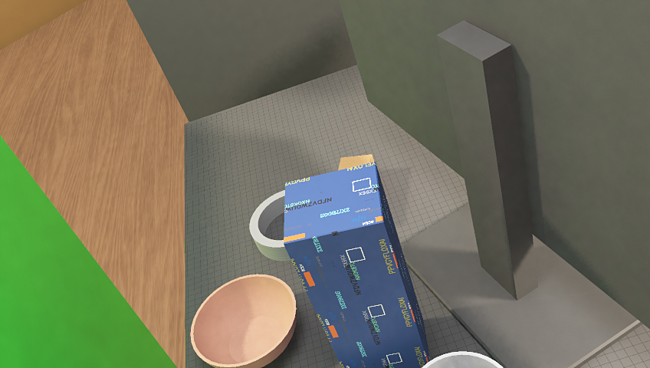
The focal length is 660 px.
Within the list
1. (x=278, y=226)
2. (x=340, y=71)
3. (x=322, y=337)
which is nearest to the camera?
(x=322, y=337)

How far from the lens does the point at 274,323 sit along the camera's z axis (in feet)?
2.284

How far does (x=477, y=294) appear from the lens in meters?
0.645

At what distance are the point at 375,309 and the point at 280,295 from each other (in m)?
0.183

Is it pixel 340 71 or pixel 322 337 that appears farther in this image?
pixel 340 71

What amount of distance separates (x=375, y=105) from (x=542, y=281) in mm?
284

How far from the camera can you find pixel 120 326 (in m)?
1.223

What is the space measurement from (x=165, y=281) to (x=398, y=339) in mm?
1457

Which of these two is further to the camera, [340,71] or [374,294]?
[340,71]

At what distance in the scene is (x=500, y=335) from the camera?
0.605 meters

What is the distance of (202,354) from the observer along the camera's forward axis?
25.56 inches

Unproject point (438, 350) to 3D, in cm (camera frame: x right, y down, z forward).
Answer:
(10.7, 15.6, 62.3)

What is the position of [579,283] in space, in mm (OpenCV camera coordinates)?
(238, 93, 623)

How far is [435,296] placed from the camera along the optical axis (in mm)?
665

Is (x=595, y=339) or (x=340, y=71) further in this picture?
(x=340, y=71)

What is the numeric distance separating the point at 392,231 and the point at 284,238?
0.313ft

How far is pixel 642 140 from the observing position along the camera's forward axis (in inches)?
15.36

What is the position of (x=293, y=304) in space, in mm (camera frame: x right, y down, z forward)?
(-31, 119, 657)

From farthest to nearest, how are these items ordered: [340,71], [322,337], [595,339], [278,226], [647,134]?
1. [340,71]
2. [278,226]
3. [322,337]
4. [595,339]
5. [647,134]

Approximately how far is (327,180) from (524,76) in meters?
0.165

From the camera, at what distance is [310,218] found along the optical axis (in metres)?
0.491

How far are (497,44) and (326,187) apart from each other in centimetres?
16.4

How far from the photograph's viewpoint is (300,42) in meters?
1.081
